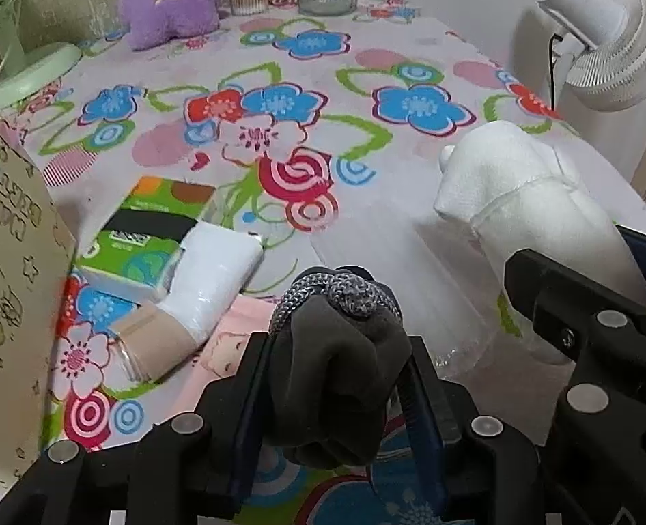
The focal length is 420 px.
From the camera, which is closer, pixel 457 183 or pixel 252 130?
pixel 457 183

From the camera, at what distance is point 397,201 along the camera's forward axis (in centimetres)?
24.1

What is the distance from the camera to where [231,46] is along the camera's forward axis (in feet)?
1.376

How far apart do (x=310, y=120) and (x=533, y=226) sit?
0.729 feet

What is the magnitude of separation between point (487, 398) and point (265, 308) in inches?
4.21

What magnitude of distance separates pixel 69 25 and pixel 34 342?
1.940 ft

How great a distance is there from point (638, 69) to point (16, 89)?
88.6cm

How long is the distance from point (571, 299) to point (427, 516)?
9.8 cm

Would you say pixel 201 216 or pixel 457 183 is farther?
pixel 201 216

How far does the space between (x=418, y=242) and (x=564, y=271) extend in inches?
4.87

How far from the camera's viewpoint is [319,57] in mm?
380

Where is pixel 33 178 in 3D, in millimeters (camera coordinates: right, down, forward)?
(-153, -42, 180)

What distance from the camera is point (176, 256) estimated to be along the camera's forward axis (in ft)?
0.629

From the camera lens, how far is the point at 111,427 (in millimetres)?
159

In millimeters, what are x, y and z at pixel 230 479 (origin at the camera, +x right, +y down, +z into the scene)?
(-17, 40, 68)

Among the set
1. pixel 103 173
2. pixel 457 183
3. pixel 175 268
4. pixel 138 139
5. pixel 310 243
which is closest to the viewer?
pixel 457 183

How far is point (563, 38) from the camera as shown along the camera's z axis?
0.554 meters

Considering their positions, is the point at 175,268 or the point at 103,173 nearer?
the point at 175,268

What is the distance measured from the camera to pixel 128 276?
182mm

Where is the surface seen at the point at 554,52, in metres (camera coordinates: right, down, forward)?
(0.394, -0.353, 0.572)

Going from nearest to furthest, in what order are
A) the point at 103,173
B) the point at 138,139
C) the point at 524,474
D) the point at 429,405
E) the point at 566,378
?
the point at 524,474 → the point at 429,405 → the point at 566,378 → the point at 103,173 → the point at 138,139

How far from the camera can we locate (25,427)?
0.448ft

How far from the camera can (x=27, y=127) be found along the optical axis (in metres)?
0.347
